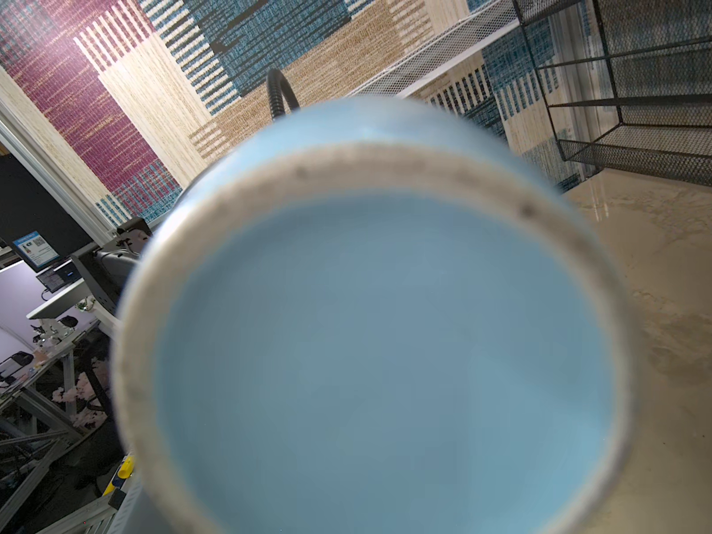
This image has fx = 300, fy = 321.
Not the pixel distance, the real one: how far is the spot at 430,63 from the spot at 317,25? Round it. Answer in a sentence. -> It's about 23 cm.
Not the pixel distance, the real one: how far is the spot at 49,258 from the spot at 307,70? Round it. Answer in a sentence. -> It's about 72 cm.
Not the pixel distance, the real one: how far is the spot at 205,41 from the spot at 115,42? Round it. Answer in a sentence. -> It's about 16 cm.
Work out how far the spot at 307,70 is from the camera's viewpoint. Round it. Tell me briefly. -> Roughly 59 cm from the viewpoint.
Is the spot at 317,25 out past 40 cm from the camera? True or false? -> true
The spot at 332,429 vs the spot at 115,42: is the first one farther from the camera? True or false? -> false
